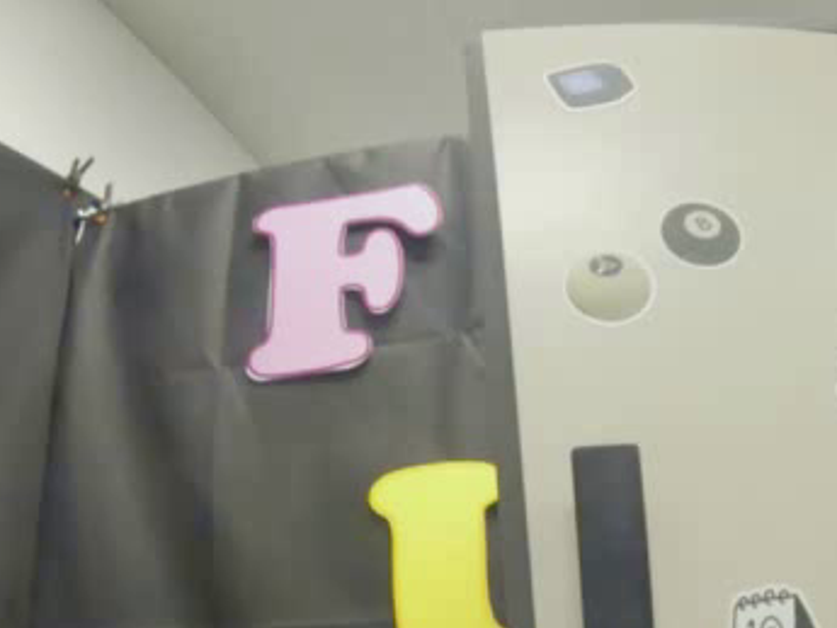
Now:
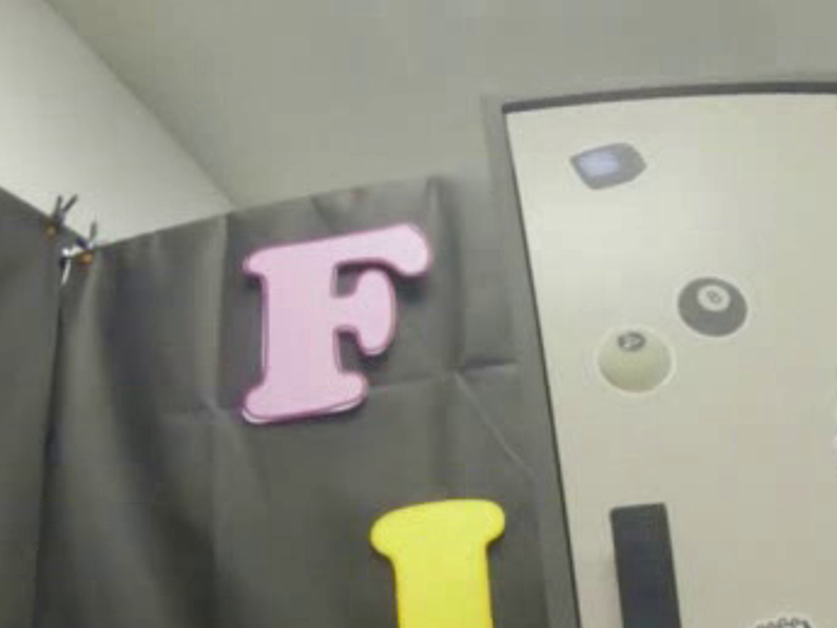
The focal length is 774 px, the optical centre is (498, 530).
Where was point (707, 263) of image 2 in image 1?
[696, 189]
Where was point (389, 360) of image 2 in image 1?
[394, 318]
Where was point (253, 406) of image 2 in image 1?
[257, 364]
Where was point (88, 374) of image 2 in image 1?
[96, 333]
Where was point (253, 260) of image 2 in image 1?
[263, 220]
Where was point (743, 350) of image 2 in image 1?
[733, 282]
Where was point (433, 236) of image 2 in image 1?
[443, 196]
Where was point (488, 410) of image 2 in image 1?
[492, 370]
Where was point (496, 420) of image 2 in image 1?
[496, 379]
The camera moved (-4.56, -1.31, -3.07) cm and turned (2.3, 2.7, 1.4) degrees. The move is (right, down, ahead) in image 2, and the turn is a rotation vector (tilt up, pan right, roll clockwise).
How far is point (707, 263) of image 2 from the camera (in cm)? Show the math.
In image 1: (696, 189)
Lens distortion: too large to triangulate
Depth by eye ~ 47.7 cm
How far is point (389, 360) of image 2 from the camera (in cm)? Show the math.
In image 1: (394, 318)
Lens distortion: too large to triangulate
Depth by eye ~ 108.7 cm
